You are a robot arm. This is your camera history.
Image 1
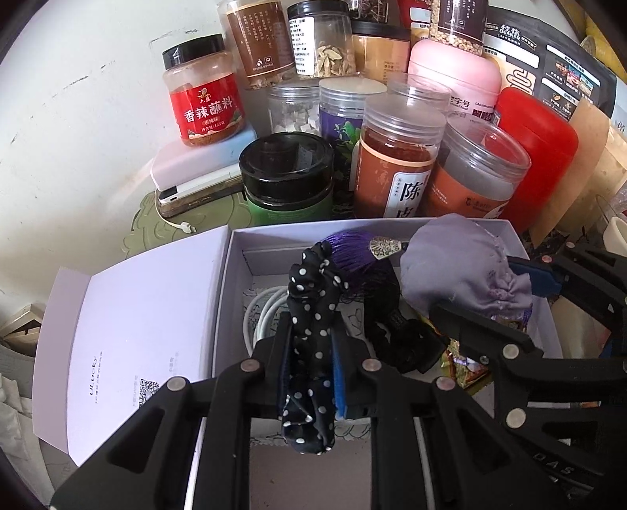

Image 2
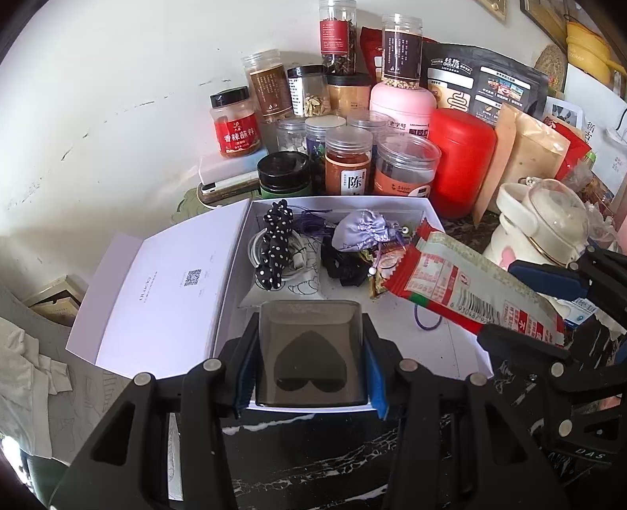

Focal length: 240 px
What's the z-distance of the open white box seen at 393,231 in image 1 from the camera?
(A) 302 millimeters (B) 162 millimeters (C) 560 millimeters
B
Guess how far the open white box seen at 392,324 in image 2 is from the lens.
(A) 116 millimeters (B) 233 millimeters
B
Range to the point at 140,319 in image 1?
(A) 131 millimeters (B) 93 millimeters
A
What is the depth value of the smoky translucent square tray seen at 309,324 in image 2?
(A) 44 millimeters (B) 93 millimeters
B
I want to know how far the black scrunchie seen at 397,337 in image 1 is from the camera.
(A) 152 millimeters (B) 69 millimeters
A
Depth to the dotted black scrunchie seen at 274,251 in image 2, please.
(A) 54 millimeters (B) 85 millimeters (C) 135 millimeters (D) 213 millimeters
D
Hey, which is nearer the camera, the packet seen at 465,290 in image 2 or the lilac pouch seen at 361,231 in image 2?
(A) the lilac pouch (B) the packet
B
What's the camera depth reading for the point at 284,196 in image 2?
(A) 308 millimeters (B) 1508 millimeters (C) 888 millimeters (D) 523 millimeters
A
